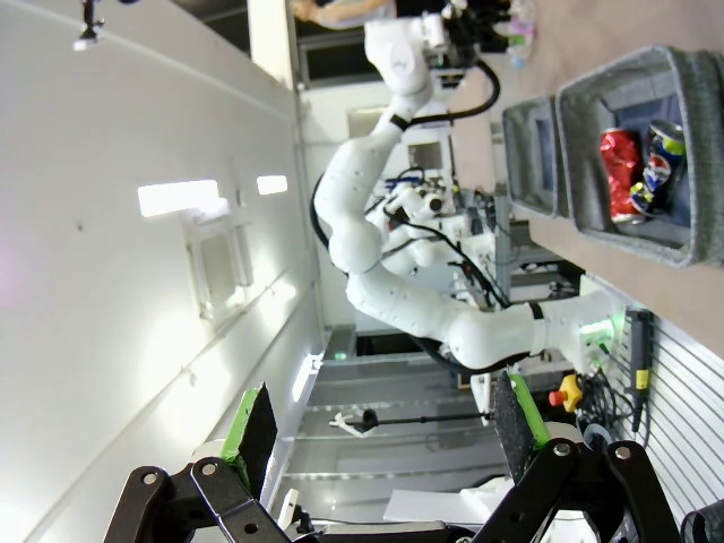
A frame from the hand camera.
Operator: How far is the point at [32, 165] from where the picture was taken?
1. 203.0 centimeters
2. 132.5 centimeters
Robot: 2
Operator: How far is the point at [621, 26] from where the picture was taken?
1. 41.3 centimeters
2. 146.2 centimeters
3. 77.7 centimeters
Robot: 1
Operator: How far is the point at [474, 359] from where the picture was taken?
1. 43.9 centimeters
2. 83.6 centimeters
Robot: 2
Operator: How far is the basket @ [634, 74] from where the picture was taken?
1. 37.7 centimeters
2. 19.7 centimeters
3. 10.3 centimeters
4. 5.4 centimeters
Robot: 1
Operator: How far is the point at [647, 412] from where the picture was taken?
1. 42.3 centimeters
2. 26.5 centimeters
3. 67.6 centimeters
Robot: 3
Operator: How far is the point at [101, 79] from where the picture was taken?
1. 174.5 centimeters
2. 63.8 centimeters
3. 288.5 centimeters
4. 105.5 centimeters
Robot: 1
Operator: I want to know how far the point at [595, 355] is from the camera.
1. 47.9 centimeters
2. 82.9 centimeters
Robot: 2
